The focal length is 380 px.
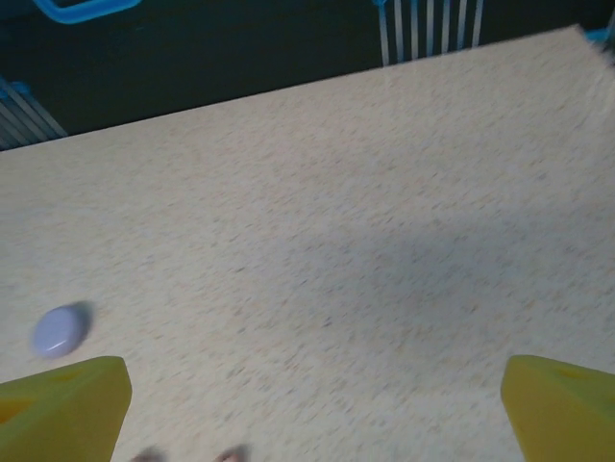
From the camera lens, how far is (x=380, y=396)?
0.263m

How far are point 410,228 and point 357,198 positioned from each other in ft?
0.206

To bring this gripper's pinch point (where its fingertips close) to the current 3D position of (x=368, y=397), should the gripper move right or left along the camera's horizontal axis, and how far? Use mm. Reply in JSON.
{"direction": "right", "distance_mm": 41}

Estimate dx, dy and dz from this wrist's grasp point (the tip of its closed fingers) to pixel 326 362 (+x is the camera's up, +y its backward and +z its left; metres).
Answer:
(-0.062, -0.193, -0.012)

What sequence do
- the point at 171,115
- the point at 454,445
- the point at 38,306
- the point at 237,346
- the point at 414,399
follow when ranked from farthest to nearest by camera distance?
the point at 171,115, the point at 38,306, the point at 237,346, the point at 414,399, the point at 454,445

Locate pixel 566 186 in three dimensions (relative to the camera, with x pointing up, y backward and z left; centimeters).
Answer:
(4.2, -32.5, -22.5)

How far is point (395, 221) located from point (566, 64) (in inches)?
11.00

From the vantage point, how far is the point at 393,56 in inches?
18.94

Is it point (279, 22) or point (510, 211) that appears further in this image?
point (279, 22)

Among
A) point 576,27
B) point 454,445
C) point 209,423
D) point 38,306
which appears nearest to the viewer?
point 454,445

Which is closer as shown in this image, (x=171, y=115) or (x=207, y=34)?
(x=207, y=34)

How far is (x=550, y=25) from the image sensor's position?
0.447 meters

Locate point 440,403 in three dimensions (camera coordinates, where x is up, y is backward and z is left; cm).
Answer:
(-11.3, -25.1, -8.9)

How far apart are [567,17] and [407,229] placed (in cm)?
34.7

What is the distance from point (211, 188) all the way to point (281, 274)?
0.504 feet

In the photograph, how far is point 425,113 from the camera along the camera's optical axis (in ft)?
1.381

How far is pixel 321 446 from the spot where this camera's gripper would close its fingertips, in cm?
19.4

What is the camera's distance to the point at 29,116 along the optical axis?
56.3cm

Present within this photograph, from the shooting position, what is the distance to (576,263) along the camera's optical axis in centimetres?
28.4

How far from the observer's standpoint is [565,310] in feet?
0.874

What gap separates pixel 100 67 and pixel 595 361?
0.615 meters

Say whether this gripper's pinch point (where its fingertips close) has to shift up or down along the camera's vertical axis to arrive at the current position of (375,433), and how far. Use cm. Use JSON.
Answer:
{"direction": "down", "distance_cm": 9.8}

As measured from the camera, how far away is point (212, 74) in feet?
1.660

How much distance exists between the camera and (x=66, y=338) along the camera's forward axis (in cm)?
33.6

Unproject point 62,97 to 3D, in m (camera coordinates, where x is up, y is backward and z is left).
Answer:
(0.197, -0.536, 0.354)

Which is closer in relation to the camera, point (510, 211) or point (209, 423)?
point (209, 423)

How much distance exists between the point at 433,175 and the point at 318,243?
132mm
